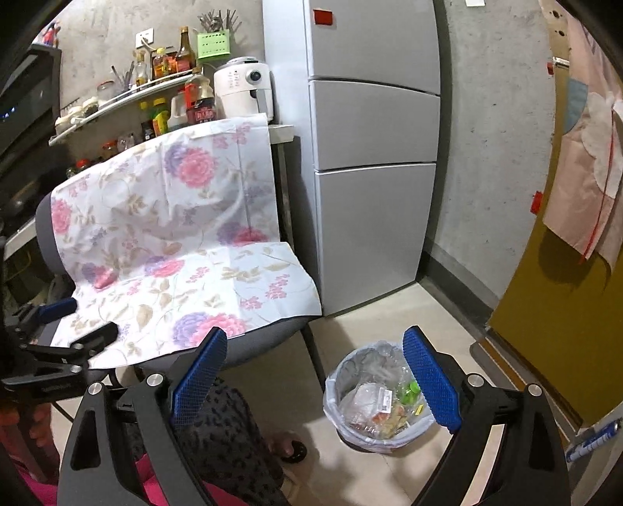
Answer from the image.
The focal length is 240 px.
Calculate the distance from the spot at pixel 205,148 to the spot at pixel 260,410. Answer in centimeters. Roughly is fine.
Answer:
82 cm
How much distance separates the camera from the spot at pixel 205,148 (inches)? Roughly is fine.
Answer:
21 in
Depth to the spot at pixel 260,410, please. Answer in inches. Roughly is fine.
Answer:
27 in
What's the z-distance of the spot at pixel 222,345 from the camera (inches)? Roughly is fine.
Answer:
4 in
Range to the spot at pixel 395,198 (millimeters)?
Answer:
791 mm
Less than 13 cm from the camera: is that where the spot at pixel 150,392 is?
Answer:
yes
